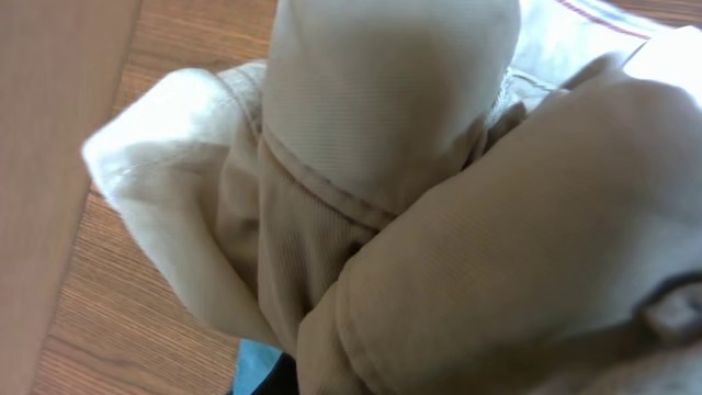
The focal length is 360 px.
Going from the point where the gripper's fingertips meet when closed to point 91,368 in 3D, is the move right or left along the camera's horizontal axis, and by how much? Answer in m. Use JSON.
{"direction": "left", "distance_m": 0.242}

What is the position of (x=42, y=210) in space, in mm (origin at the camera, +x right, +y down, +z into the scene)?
(-302, 11, 343)

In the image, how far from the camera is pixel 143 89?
0.321 m

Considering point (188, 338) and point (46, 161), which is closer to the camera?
point (188, 338)

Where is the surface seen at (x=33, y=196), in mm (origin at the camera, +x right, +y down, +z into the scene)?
(-313, -1, 345)

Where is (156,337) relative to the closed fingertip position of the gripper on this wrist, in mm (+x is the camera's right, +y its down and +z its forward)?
(-174, 90, 220)

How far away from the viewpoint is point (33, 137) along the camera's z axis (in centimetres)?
34.7

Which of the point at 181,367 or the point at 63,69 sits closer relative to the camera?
the point at 181,367

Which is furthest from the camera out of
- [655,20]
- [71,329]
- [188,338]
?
[71,329]

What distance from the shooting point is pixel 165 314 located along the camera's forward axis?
31.4 centimetres

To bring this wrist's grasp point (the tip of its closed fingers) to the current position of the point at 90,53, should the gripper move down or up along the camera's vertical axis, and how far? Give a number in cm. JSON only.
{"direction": "up", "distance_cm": 17.2}

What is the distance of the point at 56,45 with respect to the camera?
0.343 metres

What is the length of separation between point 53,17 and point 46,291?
0.267 metres

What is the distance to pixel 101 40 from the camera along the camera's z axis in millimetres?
332

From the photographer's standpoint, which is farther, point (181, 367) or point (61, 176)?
point (61, 176)

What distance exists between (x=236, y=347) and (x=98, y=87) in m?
0.272

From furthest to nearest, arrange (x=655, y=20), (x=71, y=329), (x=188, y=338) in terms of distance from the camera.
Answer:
1. (x=71, y=329)
2. (x=188, y=338)
3. (x=655, y=20)

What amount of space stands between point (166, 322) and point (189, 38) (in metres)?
0.252

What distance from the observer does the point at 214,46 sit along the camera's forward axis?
1.012 feet

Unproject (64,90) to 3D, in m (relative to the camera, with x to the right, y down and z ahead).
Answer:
(-0.278, -0.104, 0.340)

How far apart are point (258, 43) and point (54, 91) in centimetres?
21.6

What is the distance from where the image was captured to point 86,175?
1.092 ft

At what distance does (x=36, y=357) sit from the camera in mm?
341

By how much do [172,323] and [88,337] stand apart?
9.3 cm

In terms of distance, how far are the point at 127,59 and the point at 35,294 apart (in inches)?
9.60

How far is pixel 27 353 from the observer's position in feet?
1.127

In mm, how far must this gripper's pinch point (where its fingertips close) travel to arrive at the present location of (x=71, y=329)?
368
